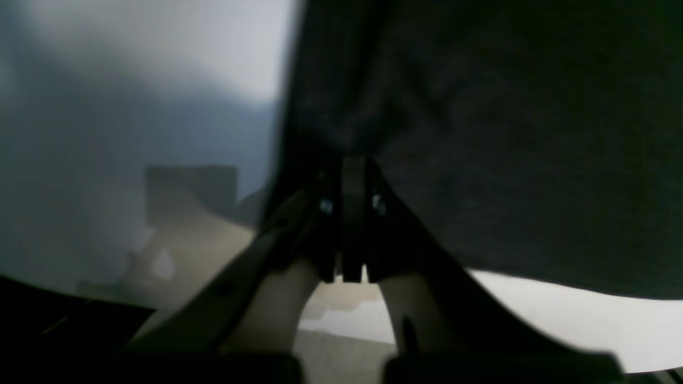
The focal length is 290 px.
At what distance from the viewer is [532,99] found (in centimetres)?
13.6

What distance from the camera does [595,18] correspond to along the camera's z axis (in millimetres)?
131

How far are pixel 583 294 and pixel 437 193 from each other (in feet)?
0.375

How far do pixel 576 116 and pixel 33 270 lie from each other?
301mm

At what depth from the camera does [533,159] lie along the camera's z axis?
145 millimetres

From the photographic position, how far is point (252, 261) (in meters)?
0.068

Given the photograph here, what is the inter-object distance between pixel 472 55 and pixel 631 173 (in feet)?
0.368

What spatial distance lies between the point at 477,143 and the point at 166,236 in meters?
0.168

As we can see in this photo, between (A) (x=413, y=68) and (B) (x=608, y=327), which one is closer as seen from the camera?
(A) (x=413, y=68)

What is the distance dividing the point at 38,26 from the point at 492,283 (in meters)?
0.265

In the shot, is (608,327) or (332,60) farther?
(608,327)

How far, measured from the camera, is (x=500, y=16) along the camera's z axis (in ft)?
0.413

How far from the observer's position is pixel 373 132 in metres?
0.135

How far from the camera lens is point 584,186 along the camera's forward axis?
0.150m

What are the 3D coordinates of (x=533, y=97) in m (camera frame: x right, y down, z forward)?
(0.088, -0.046, 0.136)

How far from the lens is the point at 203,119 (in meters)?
0.142

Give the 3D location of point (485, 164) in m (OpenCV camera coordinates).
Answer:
(0.069, -0.016, 0.145)

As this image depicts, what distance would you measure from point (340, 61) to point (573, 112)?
115mm

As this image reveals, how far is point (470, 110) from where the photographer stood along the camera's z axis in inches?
5.36

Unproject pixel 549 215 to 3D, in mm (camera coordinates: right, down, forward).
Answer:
(108, 11, 154)
